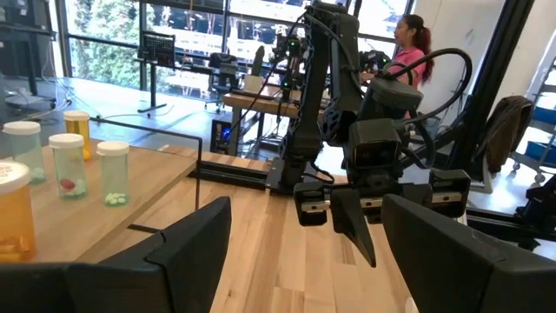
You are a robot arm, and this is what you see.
hmm, the bottle near x=22, y=131... left of my hand or right?
Answer:
Left.
How far does the hand have to reach forward to get level with the white cap near x=14, y=170? [centimetres]
Answer:
7.5 centimeters.
Find the depth of the bottle near x=22, y=131. [centimetres]
Answer:
27.6 centimeters.
How far does the white cap near x=14, y=170 sit to either side of the jaws? [centimetres]
Answer:
18.8 centimeters left.
